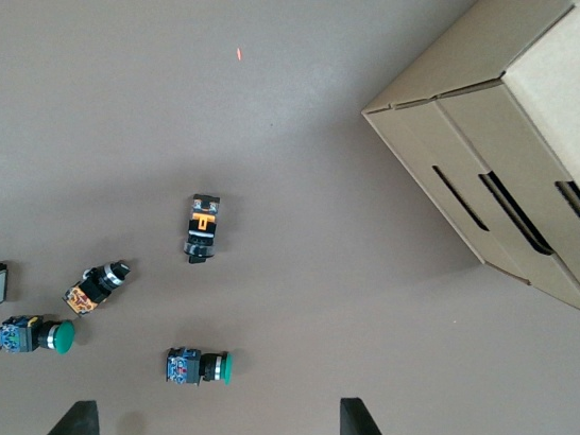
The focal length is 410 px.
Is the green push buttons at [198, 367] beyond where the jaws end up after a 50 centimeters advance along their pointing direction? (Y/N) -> N.
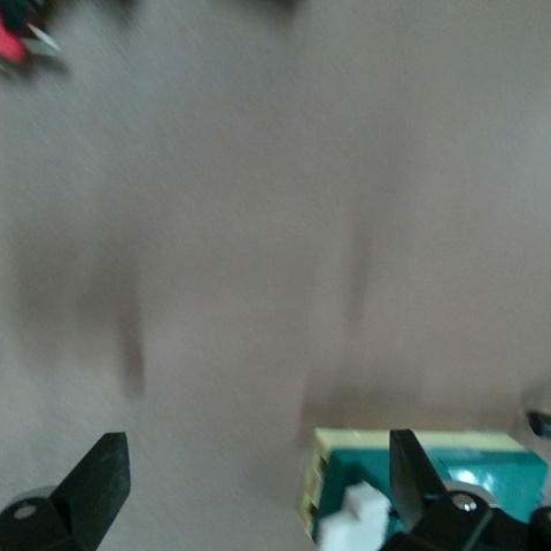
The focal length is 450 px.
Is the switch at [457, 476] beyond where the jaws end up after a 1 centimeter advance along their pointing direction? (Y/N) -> Y.
